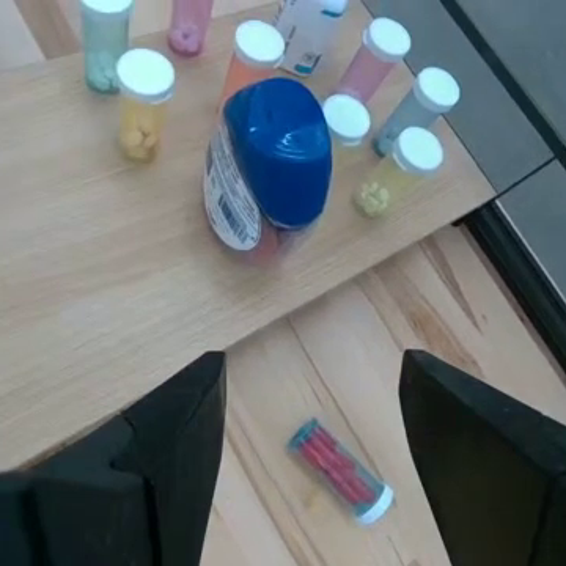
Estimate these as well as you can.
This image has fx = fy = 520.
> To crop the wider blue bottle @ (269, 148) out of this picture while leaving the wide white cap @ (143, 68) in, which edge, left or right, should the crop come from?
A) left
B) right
B
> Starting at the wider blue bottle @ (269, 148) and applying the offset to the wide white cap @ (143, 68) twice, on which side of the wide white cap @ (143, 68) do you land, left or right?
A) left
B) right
A
